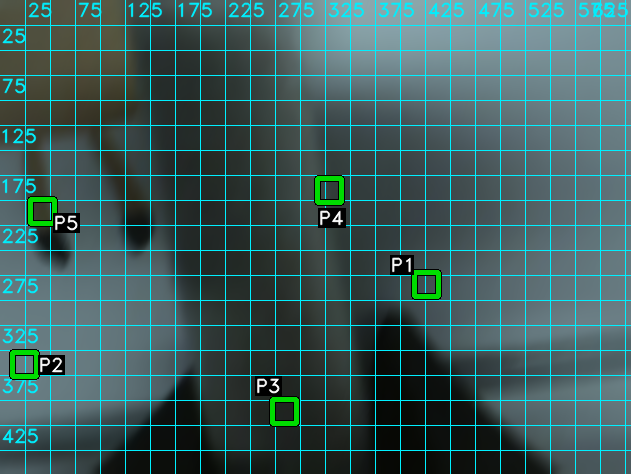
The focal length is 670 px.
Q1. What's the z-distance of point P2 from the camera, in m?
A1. 0.133 m.

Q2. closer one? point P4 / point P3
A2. Point P3.

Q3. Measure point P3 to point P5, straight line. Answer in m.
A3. 0.060 m.

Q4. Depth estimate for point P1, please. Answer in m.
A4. 0.120 m.

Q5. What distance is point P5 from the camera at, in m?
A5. 0.122 m.

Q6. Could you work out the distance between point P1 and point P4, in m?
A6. 0.024 m.

